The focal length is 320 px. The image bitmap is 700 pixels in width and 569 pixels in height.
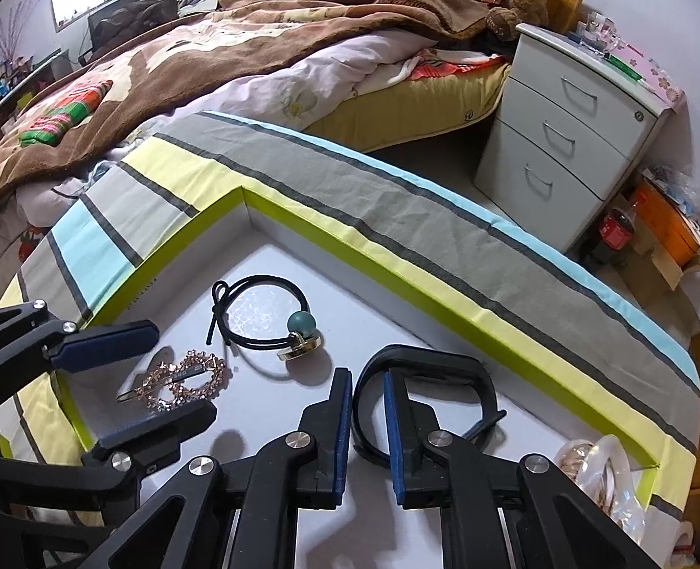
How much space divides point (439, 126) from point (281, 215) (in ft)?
2.322

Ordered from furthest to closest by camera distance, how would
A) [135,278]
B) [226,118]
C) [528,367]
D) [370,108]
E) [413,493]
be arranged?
[370,108]
[226,118]
[135,278]
[528,367]
[413,493]

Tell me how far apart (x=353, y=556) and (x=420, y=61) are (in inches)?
33.26

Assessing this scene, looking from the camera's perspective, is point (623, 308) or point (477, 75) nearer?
point (623, 308)

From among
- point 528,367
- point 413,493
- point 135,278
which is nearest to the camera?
point 413,493

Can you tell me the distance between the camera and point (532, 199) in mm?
781

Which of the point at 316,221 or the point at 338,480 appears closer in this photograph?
the point at 338,480

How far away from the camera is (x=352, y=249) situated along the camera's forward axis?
0.142 meters

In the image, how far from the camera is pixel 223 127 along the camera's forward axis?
0.262m

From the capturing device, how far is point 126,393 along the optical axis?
0.399 feet

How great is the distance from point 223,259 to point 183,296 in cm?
3.2

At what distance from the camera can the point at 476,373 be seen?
0.123m

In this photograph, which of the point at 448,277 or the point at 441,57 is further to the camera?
the point at 441,57

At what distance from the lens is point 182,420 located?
0.098 meters

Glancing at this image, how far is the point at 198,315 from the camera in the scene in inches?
6.13

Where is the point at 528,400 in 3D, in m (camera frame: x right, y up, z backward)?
(0.084, -0.054, -0.124)

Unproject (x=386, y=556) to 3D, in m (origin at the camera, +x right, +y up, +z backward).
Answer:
(0.014, -0.116, -0.096)

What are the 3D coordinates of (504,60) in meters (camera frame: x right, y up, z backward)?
(0.422, 0.642, -0.643)

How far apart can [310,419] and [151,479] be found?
10.2cm

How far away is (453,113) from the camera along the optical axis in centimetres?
68.9

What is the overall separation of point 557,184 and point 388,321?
79.9cm

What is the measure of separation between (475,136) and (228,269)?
994 mm

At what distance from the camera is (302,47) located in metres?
0.527
